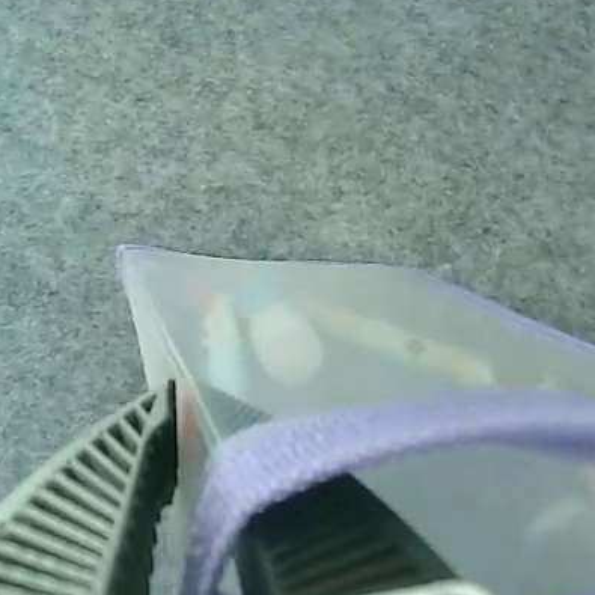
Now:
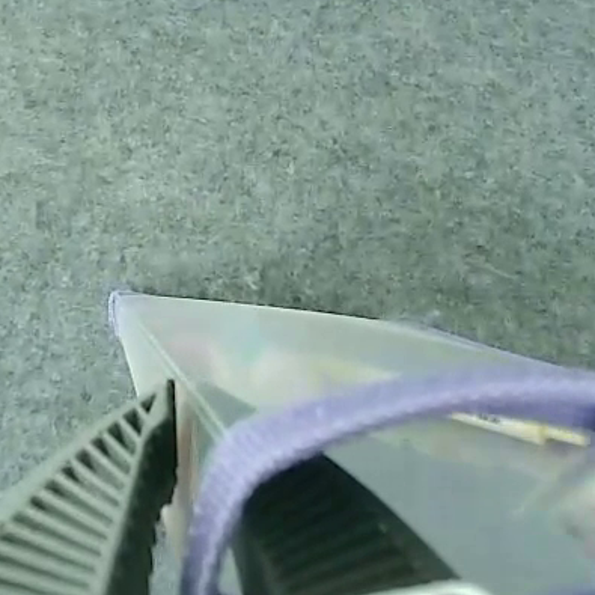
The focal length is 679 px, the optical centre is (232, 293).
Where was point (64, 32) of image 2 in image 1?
[303, 67]
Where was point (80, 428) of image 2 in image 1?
hidden
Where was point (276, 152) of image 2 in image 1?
[485, 230]
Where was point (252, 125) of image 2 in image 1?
[466, 197]
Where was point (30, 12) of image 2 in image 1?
[276, 43]
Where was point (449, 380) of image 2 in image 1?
moved
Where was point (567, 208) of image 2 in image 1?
out of view
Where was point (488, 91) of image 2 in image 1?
out of view
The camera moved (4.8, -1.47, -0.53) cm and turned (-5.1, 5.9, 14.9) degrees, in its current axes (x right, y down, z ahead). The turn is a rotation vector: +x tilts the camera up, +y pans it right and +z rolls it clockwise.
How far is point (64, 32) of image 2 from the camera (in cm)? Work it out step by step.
Match in image 1: (303, 67)
Lens distortion: small
With the camera's turn undone = (303, 67) rotated by (5.1, -5.9, -14.9) degrees = (164, -4)
Disparity in x = 164 - 64 = 100 px
Pixels from centre = 164 - 232 = -68 px
Depth = (focal length × move right - pixels from centre × move ahead) / disparity = (679 × 4.8 - (-68) × (-0.53)) / 100 = (3259.2 - 36.04) / 100 = 3223.16 / 100 = 32.2 cm
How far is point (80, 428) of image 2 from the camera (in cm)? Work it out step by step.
Match in image 1: hidden, so can't triangulate
Depth ≈ 28.3 cm
